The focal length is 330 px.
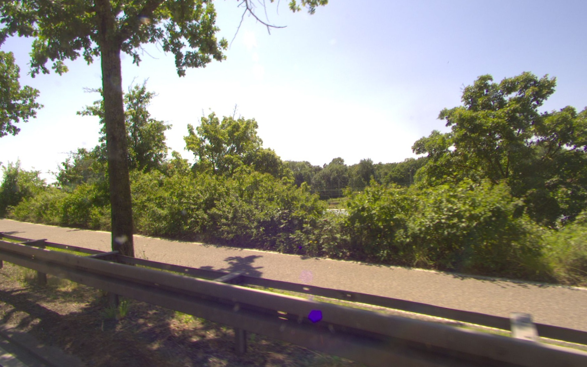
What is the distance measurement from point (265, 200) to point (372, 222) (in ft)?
9.04

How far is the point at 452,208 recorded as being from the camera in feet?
17.1

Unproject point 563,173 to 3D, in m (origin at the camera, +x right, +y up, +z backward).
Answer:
(7.06, 0.26, -8.74)

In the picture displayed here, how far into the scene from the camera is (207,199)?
8308mm

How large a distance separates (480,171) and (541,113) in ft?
7.78

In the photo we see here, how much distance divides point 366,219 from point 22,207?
18892 mm

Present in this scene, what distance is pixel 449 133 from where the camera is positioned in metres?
11.3

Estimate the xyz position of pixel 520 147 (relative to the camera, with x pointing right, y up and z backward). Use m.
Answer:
(6.19, 0.96, -9.10)

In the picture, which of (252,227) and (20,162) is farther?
(20,162)

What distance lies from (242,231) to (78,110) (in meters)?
10.7

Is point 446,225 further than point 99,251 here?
No

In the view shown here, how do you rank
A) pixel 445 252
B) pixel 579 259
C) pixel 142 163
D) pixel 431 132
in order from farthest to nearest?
pixel 142 163 → pixel 431 132 → pixel 445 252 → pixel 579 259

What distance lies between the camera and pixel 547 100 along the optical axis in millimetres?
10539

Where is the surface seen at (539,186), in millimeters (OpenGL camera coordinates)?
(6280, -81, -8521)

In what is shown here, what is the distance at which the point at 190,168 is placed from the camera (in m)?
12.4

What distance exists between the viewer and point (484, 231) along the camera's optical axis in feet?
16.6

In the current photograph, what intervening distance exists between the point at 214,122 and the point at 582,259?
1049 centimetres

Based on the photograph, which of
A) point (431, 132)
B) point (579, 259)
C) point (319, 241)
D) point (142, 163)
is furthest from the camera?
point (142, 163)

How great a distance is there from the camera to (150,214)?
32.0 ft

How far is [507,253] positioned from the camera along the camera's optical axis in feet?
15.7

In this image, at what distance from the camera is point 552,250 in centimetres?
507

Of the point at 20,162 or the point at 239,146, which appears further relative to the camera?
the point at 20,162

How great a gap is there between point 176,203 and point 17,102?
9.19 metres
